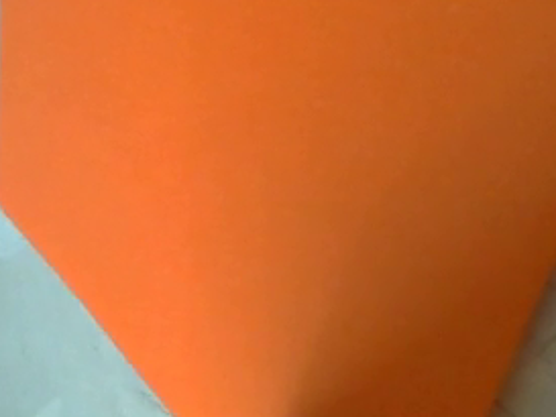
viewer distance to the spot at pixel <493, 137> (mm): 69
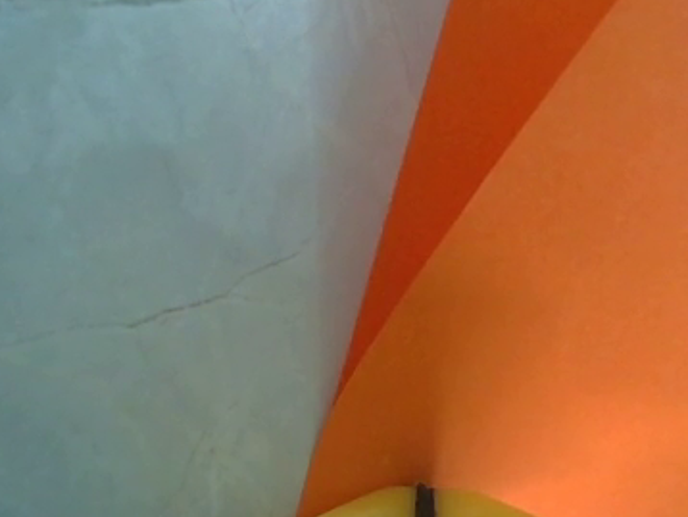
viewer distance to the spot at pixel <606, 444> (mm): 103
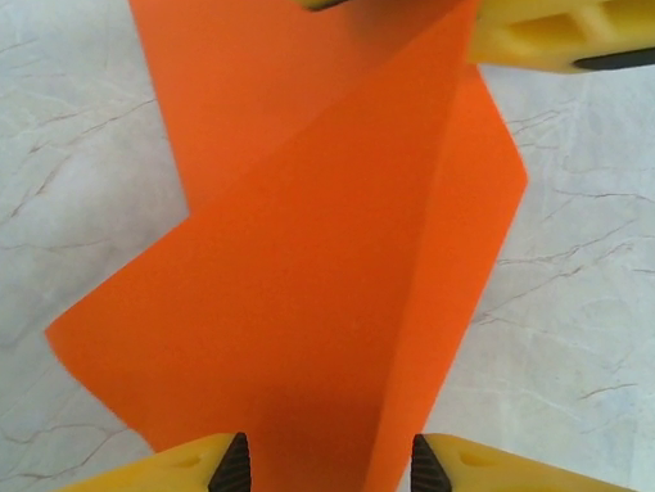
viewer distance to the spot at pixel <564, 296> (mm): 147
